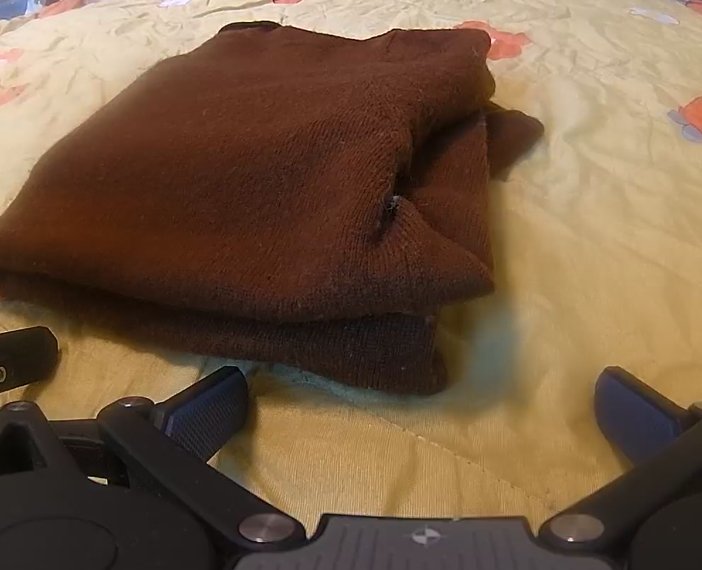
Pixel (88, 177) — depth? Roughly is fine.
Estimated at 0.19 meters.
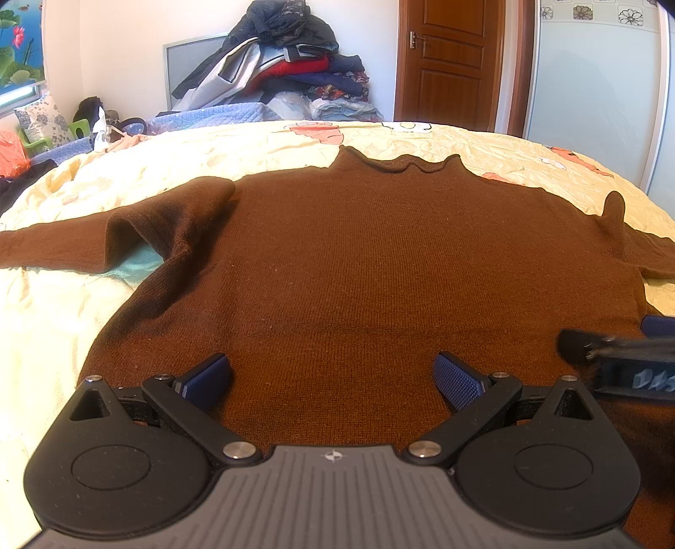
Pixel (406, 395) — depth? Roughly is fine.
Estimated at 0.13 meters.
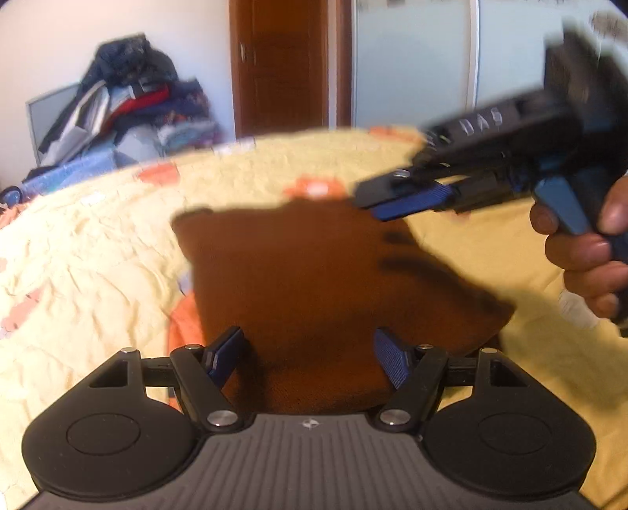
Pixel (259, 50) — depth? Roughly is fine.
Estimated at 1.90 meters.
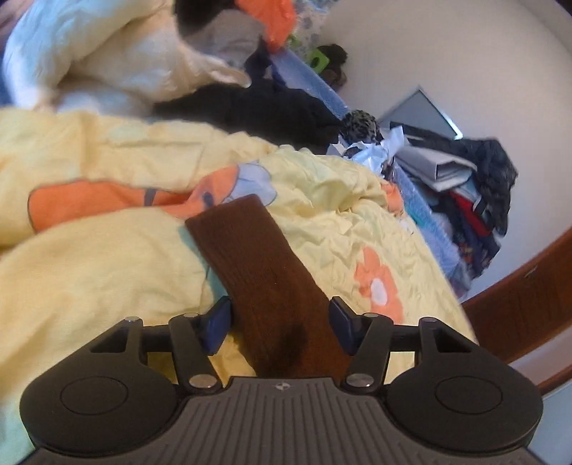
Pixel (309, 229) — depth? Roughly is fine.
Estimated at 0.23 meters.
